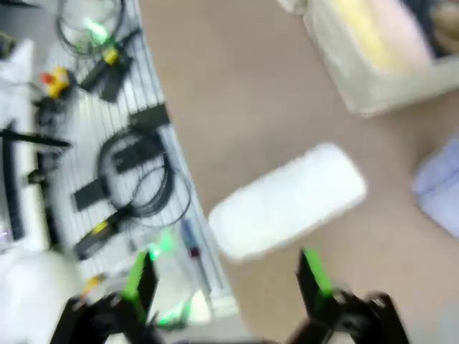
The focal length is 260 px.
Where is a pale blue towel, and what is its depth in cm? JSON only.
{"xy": [439, 183], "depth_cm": 26.3}
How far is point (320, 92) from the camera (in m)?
0.388
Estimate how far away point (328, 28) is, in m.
0.291
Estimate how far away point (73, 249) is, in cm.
61.7
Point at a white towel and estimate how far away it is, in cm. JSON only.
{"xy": [287, 201], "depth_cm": 32.4}
